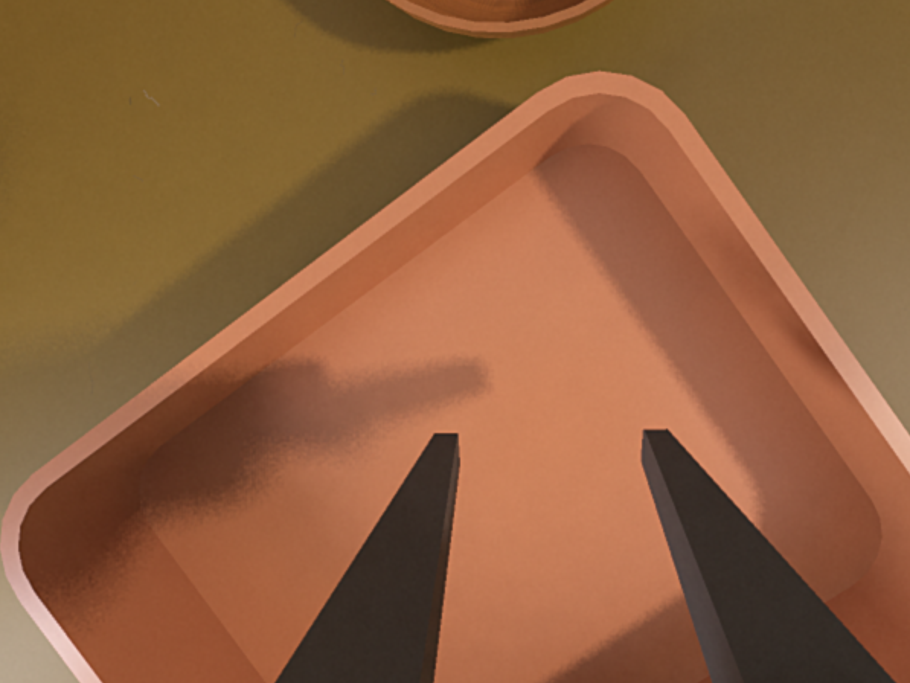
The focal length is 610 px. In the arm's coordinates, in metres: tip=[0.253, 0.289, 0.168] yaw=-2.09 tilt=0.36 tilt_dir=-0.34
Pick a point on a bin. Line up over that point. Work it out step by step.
Bin: pixel (549, 394)
Spot straight below the gripper: (551, 405)
Offset right in the picture ≈ 0.000 m
Offset up in the picture ≈ 0.004 m
Picture right, in the arm's axes = (cos(yaw), sin(yaw)) = (cos(-2.09), sin(-2.09)) = (-0.496, -0.868)
Picture up, in the arm's axes = (-sin(yaw), cos(yaw)) = (0.868, -0.496)
Move = offset right × picture right + offset up × picture up = 0.000 × (-0.496, -0.868) + 0.004 × (0.868, -0.496) = (0.003, -0.002) m
Target = tip + move = (0.253, 0.289) + (0.003, -0.002) = (0.256, 0.287) m
Distance to move = √(0.003² + (-0.002)²) = 0.004 m
Lined up before moving (within 0.02 m)? 0.004 < 0.02, so yes
